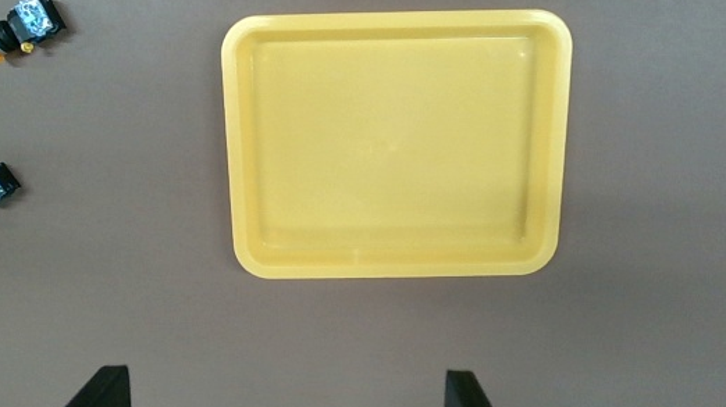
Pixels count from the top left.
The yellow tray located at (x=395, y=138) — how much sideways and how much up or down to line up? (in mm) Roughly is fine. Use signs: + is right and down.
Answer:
83, -63
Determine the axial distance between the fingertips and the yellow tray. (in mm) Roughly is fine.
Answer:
396
